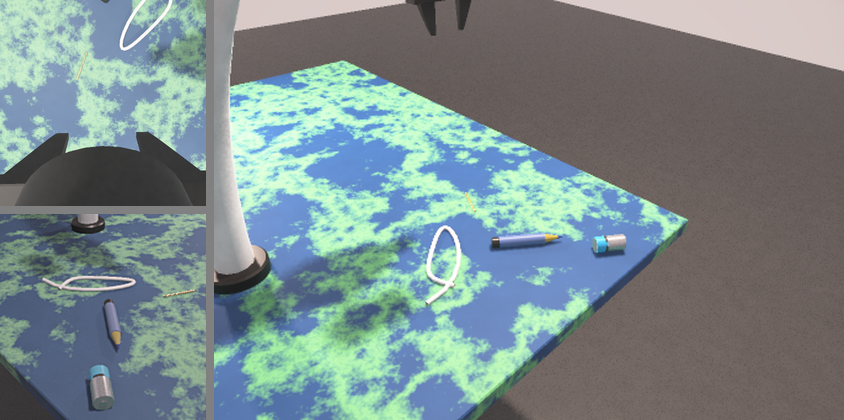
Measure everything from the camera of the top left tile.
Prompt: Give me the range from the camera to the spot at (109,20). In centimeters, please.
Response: About 39.4 centimeters from the camera.

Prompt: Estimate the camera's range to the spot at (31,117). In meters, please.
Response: 0.464 meters from the camera.

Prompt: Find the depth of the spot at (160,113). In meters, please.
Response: Approximately 0.459 meters.

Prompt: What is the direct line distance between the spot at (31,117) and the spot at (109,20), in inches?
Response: Around 10.5 inches.

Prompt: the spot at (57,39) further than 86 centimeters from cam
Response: Nope.

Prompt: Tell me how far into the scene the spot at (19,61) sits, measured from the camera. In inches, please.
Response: It's 16.6 inches away.

